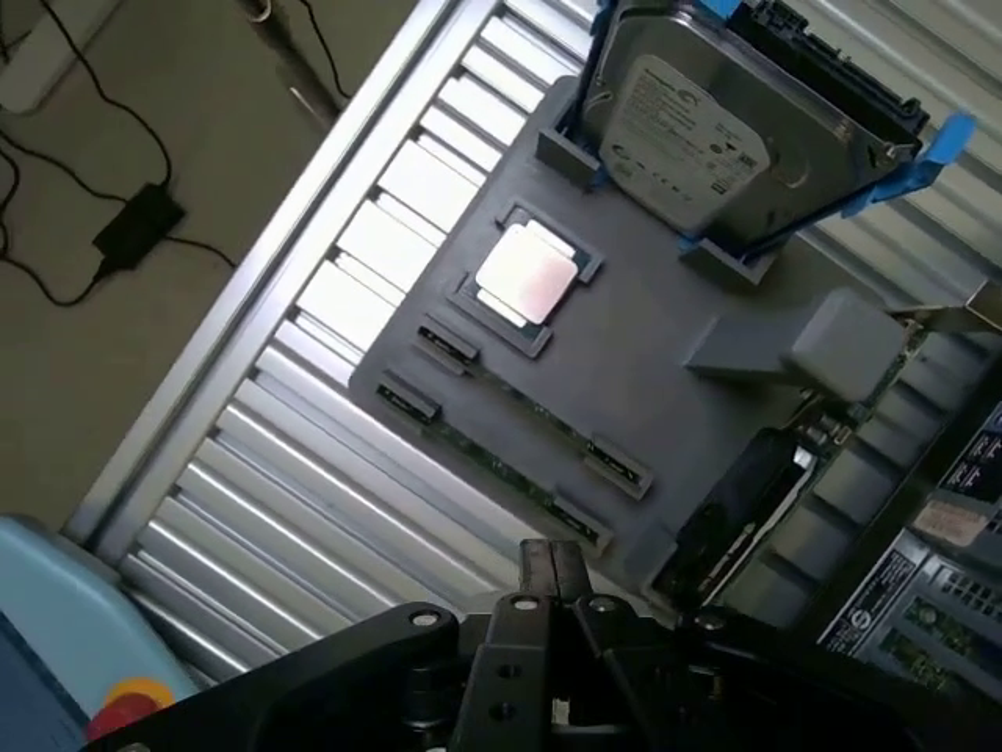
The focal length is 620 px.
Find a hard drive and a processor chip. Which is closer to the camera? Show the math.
Hard drive: pixel (731, 124), depth ≈ 21.0 cm
Processor chip: pixel (526, 274), depth ≈ 31.3 cm
Depths: 21.0 < 31.3
Closer: hard drive
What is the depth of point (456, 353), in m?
0.308
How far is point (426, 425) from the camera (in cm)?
31.3
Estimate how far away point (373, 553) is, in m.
0.343
